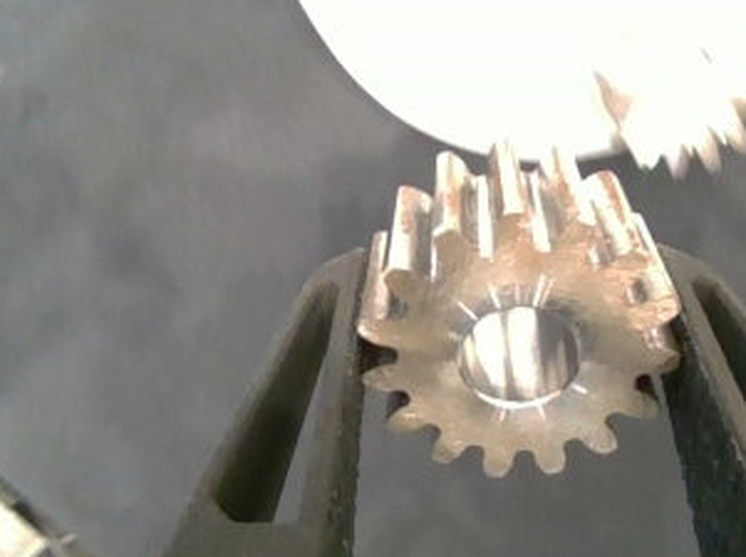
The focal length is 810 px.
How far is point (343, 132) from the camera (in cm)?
22.9
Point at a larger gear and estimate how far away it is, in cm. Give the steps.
Position in the image: (516, 303)
Endpoints: (363, 309), (677, 309)
Span in pixels = 677 - 363 = 314 px
True span: about 4.0 cm
Distance = focal length * true span / span in pixels = 810 * 4.0 / 314 = 10.3 cm
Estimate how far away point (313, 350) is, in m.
0.101
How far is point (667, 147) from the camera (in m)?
0.188
